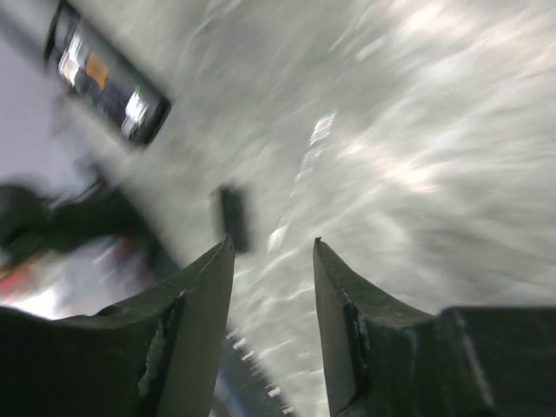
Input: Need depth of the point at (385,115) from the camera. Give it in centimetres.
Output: 18.0 centimetres
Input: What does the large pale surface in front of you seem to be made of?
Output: Something glossy, perhaps polished stone
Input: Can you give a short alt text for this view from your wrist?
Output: Gripper above a shiny pale surface
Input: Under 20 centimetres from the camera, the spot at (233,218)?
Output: no
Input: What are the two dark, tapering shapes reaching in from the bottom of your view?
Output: Your gripper's fingers
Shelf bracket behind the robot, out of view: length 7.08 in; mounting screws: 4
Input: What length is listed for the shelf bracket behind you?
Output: 7.08 in
